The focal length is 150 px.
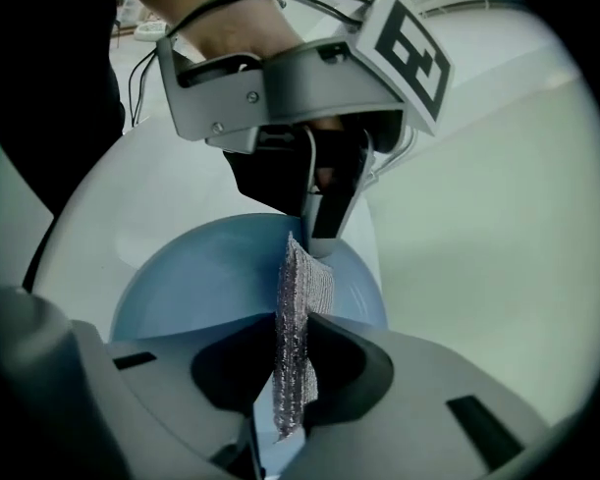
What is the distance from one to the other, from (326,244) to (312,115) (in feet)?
0.319

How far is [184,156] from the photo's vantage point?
0.760 ft

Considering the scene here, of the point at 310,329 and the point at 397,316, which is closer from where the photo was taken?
the point at 310,329

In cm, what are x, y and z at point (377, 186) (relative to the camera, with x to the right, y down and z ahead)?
(32.8, -22.8, 56.5)

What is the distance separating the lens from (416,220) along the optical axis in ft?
1.289

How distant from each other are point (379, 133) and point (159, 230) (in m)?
0.289

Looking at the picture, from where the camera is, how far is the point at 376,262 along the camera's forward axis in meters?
0.329

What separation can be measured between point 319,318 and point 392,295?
16.48 inches

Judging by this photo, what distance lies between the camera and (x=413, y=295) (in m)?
0.330

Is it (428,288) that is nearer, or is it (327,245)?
(327,245)

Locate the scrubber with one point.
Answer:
(305, 286)

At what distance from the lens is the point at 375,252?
1.118 ft

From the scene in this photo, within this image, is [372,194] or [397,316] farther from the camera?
[372,194]

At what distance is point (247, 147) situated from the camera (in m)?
0.083

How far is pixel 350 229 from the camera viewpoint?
1.241 ft

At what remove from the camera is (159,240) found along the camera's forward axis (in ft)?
0.569

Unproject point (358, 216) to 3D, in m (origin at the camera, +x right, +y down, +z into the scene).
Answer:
(0.164, -0.065, 0.393)

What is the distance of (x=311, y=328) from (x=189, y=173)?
0.330 metres
